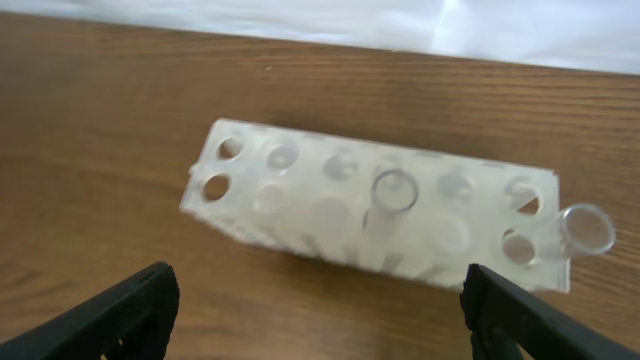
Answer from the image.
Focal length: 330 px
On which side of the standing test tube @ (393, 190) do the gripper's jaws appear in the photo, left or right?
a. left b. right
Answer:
a
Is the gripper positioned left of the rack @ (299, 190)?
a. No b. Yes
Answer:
a
